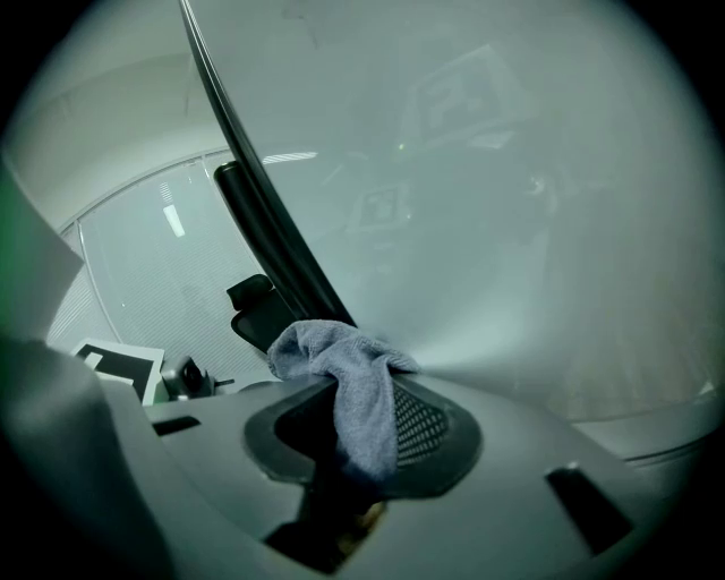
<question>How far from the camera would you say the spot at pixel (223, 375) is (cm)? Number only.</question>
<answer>85.7</answer>
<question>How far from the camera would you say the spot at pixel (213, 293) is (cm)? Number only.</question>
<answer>91.2</answer>
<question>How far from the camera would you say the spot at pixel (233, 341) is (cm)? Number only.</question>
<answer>94.3</answer>
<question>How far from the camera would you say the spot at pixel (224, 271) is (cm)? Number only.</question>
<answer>97.8</answer>
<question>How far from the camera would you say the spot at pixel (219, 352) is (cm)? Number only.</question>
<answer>86.5</answer>
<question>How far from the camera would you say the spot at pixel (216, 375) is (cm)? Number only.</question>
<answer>83.0</answer>
